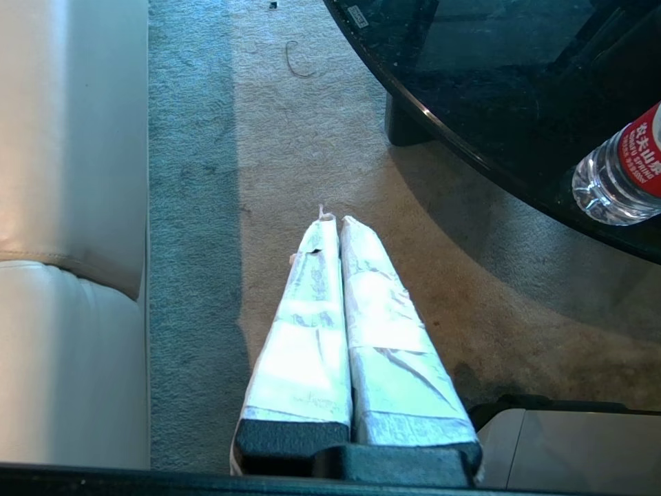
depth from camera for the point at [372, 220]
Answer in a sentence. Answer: From the viewpoint of this photo, the point at [372, 220] is 80.8 centimeters away.
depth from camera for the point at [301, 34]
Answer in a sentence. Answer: From the viewpoint of this photo, the point at [301, 34] is 92.0 centimeters away.
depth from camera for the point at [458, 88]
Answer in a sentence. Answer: From the viewpoint of this photo, the point at [458, 88] is 39.3 centimeters away.
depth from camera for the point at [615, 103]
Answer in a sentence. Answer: From the viewpoint of this photo, the point at [615, 103] is 39.9 centimeters away.
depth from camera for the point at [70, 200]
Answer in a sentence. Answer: From the viewpoint of this photo, the point at [70, 200] is 38.3 centimeters away.
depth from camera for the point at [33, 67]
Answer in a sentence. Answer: From the viewpoint of this photo, the point at [33, 67] is 38.9 centimeters away.
